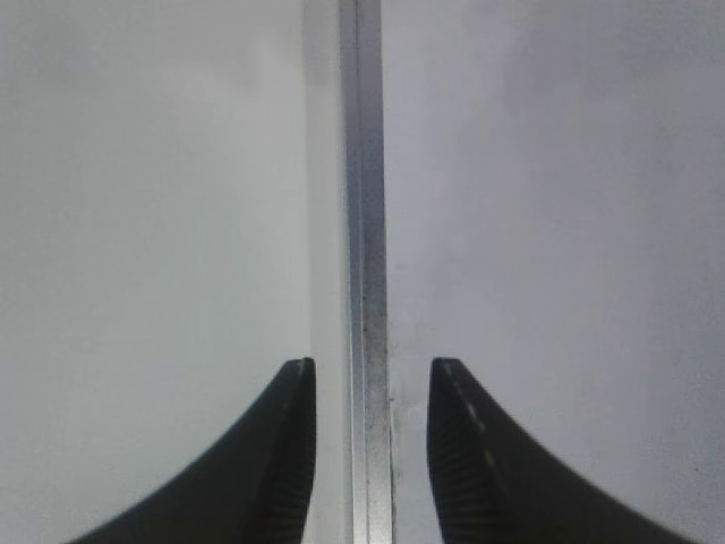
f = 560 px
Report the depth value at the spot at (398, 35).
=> 25.0 cm
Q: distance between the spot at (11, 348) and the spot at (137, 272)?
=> 6.2 cm
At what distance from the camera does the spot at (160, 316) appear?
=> 24.8 cm
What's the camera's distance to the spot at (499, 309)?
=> 25.9 cm
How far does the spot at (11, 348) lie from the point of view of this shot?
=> 24.3 cm
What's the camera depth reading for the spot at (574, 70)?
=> 25.8 cm
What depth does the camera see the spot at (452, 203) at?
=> 25.5 cm
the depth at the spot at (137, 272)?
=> 24.6 cm
